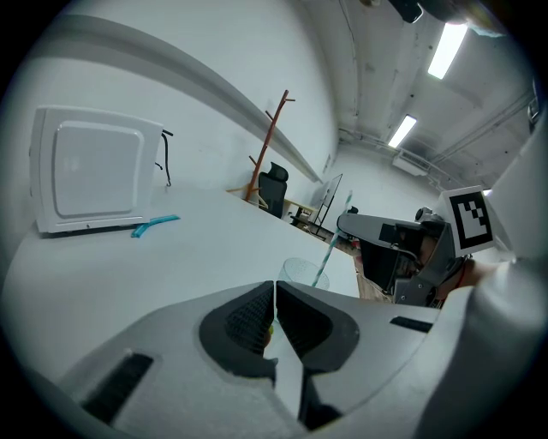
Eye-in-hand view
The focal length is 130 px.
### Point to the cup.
(300, 270)

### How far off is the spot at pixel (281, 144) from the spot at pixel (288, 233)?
1.42 meters

